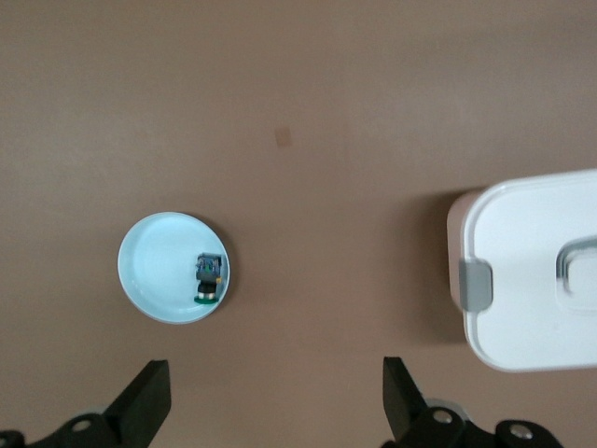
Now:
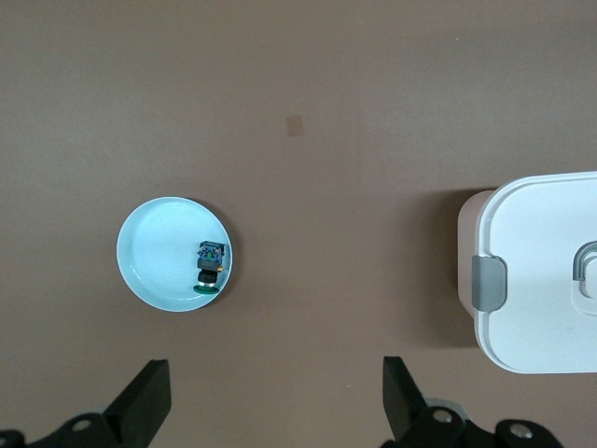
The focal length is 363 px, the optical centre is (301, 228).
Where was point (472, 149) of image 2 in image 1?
[458, 151]
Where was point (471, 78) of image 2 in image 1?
[454, 82]
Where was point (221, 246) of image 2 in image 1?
[218, 258]
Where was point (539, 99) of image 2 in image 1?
[522, 99]
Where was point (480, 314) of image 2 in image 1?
[469, 314]
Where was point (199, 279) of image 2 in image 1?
[198, 290]
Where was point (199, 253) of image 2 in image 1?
[197, 265]
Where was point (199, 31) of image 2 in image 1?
[184, 49]
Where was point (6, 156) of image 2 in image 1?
[6, 180]
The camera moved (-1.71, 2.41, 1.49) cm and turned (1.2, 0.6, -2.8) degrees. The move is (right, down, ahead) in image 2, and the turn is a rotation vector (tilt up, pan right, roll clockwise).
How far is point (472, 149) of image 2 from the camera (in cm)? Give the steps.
In image 1: (458, 151)
Lens distortion: small
Without the rotation = (458, 151) rotated by (-1.2, -0.6, 2.8) degrees = (456, 167)
Shift in y = 167 - 149 = 18 px
Pixels from centre = 167 - 228 = -61 px
Depth = (focal length * move down - pixels from centre * move ahead) / shift = (363 * 2.41 - (-61) * 1.49) / 18 = (874.83 - (-90.89)) / 18 = 965.72 / 18 = 53.7 cm
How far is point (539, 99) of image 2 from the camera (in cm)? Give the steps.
In image 1: (522, 99)
Lens distortion: small
Without the rotation = (522, 99) rotated by (-1.2, -0.6, 2.8) degrees = (521, 119)
Shift in y = 119 - 99 = 20 px
Pixels from centre = 119 - 228 = -109 px
Depth = (focal length * move down - pixels from centre * move ahead) / shift = (363 * 2.41 - (-109) * 1.49) / 20 = (874.83 - (-162.41)) / 20 = 1037.24 / 20 = 51.9 cm
